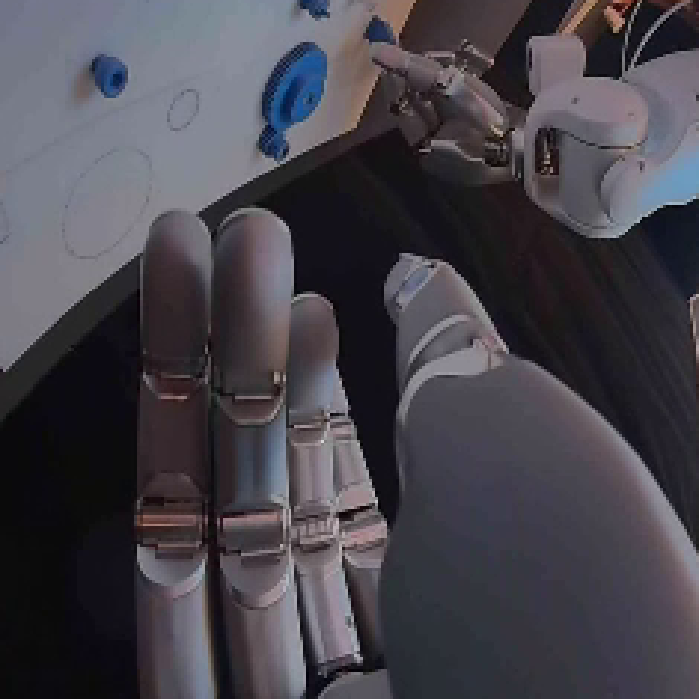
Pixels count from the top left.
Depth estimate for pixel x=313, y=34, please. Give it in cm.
28.0cm.
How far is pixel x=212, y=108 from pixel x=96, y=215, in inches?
3.6in.
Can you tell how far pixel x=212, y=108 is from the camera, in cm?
25.2cm.
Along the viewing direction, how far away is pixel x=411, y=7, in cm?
35.1cm.
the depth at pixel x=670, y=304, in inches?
80.0in.
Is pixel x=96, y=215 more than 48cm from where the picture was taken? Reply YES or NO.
NO.
